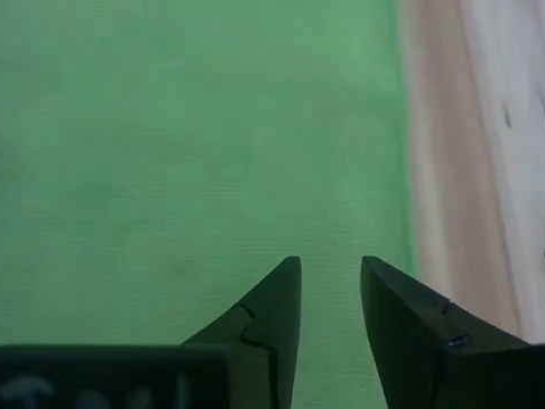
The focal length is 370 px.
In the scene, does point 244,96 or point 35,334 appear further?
point 244,96

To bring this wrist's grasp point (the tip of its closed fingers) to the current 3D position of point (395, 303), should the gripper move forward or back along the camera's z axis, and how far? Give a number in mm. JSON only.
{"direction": "back", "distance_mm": 33}

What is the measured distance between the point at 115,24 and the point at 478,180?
0.609ft

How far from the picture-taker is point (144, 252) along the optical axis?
14.6cm

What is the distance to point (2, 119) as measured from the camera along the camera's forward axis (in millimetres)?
146

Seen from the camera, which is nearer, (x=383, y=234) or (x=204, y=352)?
(x=204, y=352)

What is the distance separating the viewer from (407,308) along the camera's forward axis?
7.0 centimetres

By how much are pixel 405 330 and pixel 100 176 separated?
127 millimetres

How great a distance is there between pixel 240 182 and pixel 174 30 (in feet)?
0.245

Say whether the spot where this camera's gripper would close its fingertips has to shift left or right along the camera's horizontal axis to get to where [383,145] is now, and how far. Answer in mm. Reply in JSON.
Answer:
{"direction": "right", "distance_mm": 36}

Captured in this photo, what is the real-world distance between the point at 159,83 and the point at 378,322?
13.1 centimetres

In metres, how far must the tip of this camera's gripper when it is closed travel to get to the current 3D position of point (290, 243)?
0.049

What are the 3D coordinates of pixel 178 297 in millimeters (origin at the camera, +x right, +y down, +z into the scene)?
(-36, 36, 145)

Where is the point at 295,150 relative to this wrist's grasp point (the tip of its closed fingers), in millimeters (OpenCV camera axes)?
(-7, -43, 57)

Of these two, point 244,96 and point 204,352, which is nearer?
point 204,352

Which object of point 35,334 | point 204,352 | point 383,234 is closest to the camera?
point 204,352

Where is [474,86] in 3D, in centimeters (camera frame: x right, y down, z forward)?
(10.9, -6.4, 19.1)

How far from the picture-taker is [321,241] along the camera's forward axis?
159 millimetres

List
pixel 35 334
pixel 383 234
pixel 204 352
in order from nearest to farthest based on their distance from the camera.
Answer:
1. pixel 204 352
2. pixel 35 334
3. pixel 383 234

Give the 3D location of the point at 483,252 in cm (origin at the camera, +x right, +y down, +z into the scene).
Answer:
(10.4, 2.4, 17.3)

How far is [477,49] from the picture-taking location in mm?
197

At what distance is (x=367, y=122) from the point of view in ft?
0.571

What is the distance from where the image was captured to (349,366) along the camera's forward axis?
152 millimetres

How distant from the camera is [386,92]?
179 mm

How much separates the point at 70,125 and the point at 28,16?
0.049 m

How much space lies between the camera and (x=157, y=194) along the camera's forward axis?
15.1cm

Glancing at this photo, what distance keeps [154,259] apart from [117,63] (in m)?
0.084
